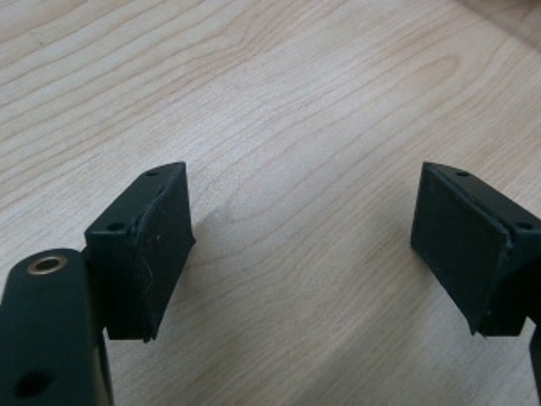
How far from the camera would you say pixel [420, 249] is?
Around 97 millimetres.
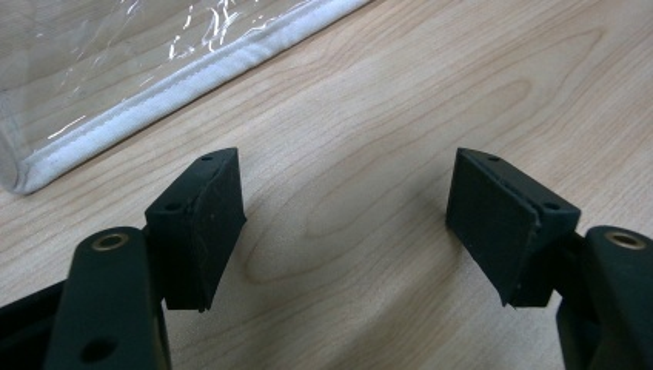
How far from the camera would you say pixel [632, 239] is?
Around 64 millimetres.
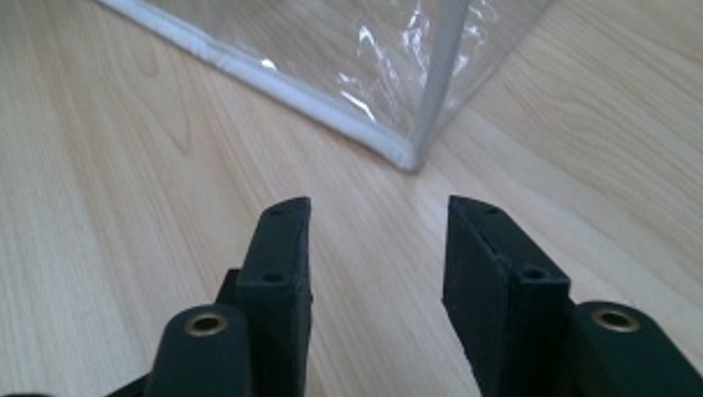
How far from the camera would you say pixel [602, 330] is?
Around 67 millimetres.
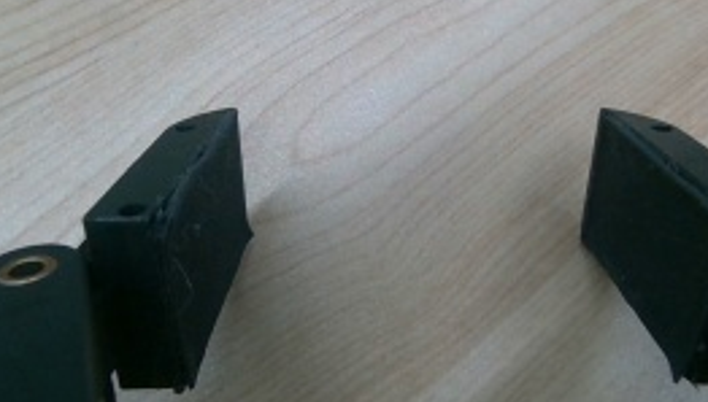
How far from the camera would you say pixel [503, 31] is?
Around 123 millimetres.
